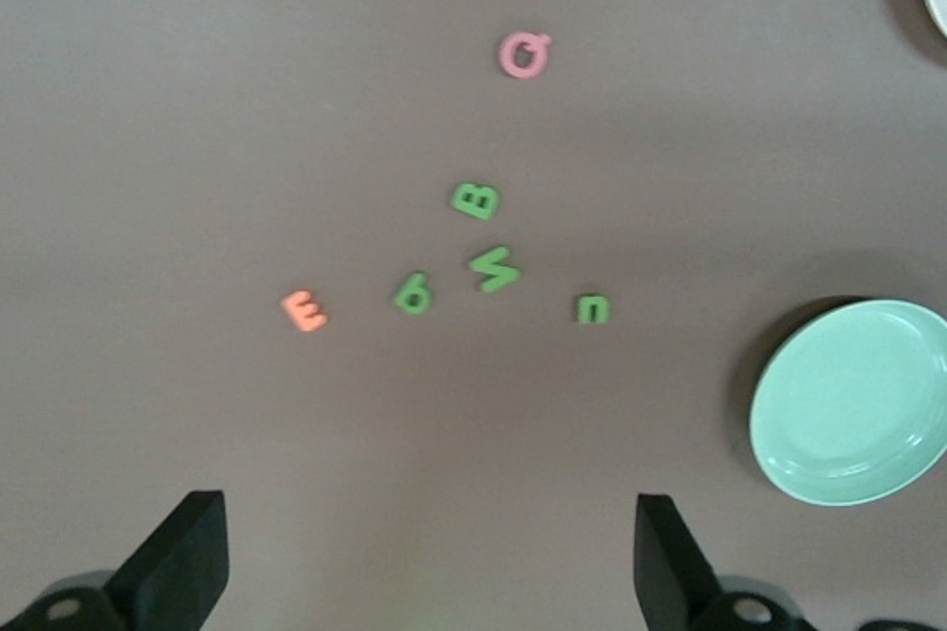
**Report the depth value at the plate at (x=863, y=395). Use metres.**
Depth: 0.622m.

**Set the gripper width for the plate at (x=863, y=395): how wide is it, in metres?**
About 0.200m across.

